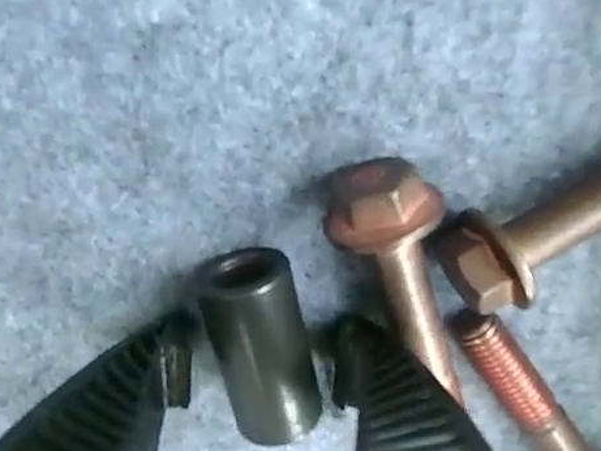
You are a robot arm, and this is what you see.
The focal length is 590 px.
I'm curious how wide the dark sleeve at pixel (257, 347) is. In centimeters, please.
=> 1.9 centimeters
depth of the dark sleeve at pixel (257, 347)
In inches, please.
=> 4.7 inches
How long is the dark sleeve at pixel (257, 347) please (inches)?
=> 1.7 inches
